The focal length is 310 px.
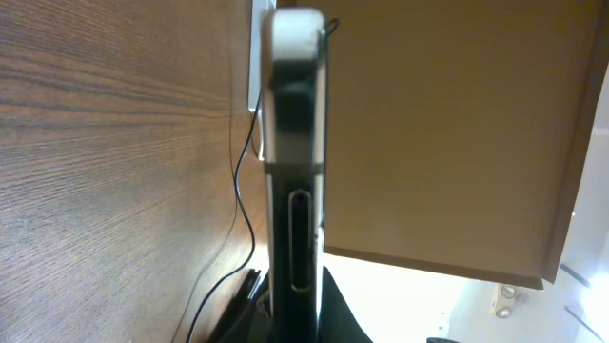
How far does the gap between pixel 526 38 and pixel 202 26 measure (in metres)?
0.838

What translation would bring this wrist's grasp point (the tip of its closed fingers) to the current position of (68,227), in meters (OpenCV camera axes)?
(-0.139, -0.001, 0.085)

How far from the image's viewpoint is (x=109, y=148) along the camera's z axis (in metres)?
0.207

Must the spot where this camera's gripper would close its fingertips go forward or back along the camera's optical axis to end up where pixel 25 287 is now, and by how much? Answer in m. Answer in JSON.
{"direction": "forward", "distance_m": 0.063}

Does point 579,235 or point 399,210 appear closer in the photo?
point 399,210

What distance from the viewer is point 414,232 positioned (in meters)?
0.915

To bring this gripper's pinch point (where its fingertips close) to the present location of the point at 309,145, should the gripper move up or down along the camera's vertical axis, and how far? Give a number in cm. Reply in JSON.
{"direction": "up", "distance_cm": 3.9}

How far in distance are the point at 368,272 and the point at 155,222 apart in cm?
293.4

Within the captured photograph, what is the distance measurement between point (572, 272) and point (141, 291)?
317.4 centimetres

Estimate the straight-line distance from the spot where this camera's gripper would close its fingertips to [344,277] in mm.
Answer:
3070

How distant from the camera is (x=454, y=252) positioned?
3.032 feet

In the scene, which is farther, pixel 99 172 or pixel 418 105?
pixel 418 105

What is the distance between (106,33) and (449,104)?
809mm

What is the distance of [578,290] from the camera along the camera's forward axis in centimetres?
257.5

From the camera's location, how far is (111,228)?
215 mm

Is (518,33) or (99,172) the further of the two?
(518,33)

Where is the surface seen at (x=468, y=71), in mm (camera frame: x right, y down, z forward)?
(425, -261, 798)

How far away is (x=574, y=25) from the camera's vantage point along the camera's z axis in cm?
77.4

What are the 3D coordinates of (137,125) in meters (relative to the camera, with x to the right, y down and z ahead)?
(-0.127, -0.035, 0.233)

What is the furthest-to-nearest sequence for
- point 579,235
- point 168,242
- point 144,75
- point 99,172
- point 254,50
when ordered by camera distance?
point 579,235 > point 254,50 > point 168,242 > point 144,75 > point 99,172

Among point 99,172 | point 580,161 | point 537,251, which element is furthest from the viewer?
point 537,251

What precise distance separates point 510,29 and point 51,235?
98.4 cm

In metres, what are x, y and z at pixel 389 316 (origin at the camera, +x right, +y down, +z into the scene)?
(0.843, 1.446, 3.076)

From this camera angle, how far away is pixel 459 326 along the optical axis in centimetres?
302.7

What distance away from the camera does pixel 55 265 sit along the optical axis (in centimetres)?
17.3

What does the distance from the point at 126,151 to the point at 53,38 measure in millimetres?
83

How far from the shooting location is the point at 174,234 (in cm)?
30.2
